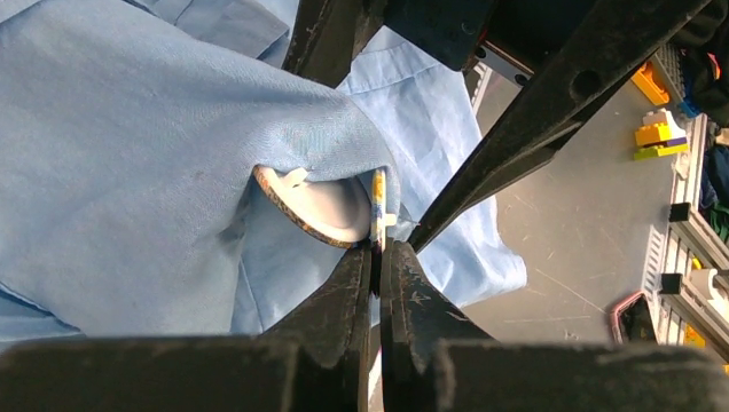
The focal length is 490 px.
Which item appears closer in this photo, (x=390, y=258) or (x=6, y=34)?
(x=390, y=258)

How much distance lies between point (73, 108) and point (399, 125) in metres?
0.28

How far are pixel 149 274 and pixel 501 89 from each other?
43.3cm

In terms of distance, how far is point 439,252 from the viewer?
1.266 ft

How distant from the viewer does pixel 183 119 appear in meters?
0.14

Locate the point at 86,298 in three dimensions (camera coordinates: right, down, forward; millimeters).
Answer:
(-82, 27, 151)

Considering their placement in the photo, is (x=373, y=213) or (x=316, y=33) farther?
(x=316, y=33)

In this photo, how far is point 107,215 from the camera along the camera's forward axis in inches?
5.59

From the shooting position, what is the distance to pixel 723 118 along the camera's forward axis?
699mm

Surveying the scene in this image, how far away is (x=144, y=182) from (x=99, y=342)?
0.370 ft

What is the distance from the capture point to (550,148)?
7.23 inches

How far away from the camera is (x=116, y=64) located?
140mm

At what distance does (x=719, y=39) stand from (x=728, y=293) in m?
0.39

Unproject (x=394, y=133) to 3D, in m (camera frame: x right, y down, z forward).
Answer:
(0.025, -0.059, 0.396)

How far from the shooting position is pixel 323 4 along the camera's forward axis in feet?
0.49

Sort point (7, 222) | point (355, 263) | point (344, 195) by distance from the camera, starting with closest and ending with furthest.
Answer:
point (355, 263) → point (344, 195) → point (7, 222)

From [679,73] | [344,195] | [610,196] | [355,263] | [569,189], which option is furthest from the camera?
[679,73]

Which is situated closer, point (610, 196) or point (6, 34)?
point (6, 34)

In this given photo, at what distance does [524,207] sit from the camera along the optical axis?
0.49 meters

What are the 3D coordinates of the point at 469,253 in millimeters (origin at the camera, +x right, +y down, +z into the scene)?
(87, 39, 405)

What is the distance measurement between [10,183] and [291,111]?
96 millimetres

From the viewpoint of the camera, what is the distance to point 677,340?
633 mm

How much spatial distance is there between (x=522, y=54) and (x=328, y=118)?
87 mm
